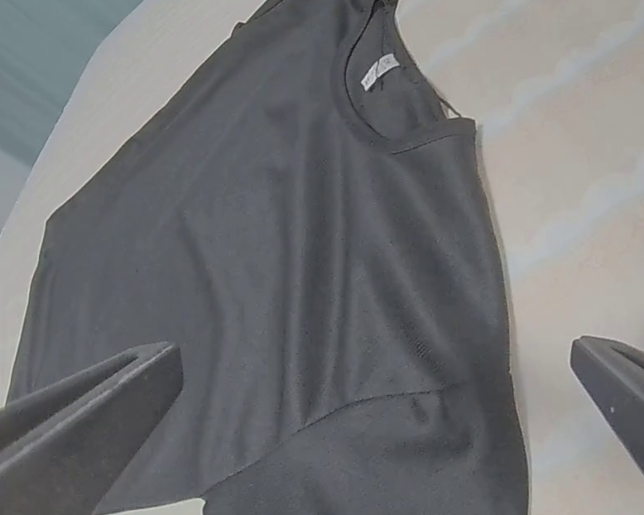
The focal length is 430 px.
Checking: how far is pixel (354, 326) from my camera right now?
21.9 centimeters.
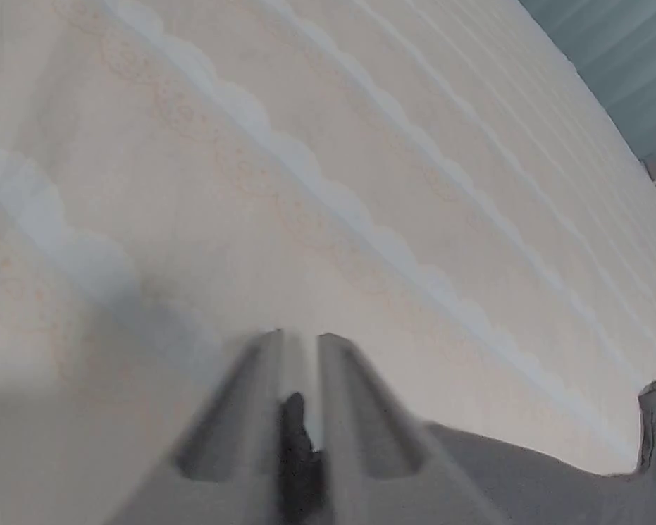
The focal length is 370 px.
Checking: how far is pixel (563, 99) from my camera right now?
50.0 centimeters.
